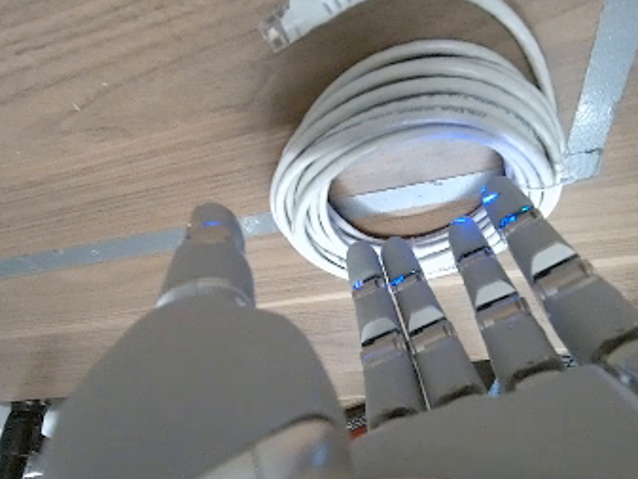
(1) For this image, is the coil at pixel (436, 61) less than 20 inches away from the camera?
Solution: Yes.
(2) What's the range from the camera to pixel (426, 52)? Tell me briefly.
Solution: Around 6.9 inches.
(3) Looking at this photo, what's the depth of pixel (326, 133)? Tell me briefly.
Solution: Approximately 7.4 inches.
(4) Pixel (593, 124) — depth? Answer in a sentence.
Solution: It's 7.9 inches away.
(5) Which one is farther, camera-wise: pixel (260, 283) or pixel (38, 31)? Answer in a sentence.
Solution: My answer is pixel (260, 283).
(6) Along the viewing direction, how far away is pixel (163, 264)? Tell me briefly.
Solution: About 12.4 inches.
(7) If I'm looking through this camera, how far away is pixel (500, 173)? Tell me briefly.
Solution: Roughly 9.0 inches.
